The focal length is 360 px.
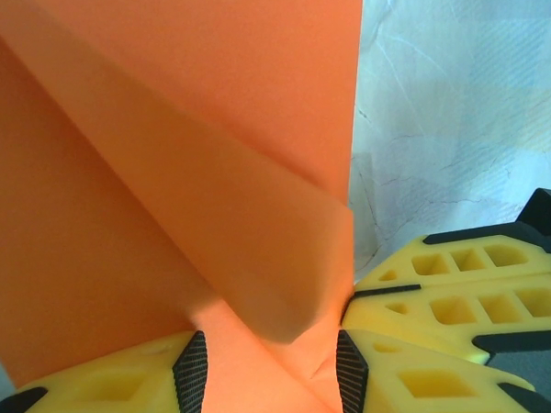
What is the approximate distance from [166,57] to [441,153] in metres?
0.142

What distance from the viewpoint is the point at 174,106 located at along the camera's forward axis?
68 mm

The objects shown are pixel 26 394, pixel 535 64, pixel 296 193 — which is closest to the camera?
pixel 26 394

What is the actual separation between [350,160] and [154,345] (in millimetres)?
78

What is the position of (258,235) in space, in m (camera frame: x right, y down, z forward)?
(-0.004, 0.007, 0.091)

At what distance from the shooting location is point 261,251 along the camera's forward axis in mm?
93

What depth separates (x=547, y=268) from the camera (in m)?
0.110

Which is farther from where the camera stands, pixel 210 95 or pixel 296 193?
pixel 296 193

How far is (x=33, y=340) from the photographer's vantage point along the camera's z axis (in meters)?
0.062

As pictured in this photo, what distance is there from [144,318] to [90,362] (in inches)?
0.51

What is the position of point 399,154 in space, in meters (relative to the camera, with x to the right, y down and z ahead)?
(0.048, -0.020, 0.140)

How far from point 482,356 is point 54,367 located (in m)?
0.097

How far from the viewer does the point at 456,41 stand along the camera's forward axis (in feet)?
0.483

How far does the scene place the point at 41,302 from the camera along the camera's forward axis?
0.202 ft

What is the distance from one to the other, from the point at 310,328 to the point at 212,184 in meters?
0.055

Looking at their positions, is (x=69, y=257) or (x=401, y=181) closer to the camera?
(x=69, y=257)

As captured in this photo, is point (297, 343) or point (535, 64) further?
point (535, 64)

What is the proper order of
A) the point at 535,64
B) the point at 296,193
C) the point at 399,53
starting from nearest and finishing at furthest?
1. the point at 296,193
2. the point at 399,53
3. the point at 535,64

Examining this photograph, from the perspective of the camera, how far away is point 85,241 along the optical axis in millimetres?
63

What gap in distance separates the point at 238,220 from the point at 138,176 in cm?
2.7

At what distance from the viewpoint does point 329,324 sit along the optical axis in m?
0.112

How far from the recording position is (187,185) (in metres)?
0.075

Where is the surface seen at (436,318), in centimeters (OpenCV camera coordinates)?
(4.9, 3.4, 10.9)
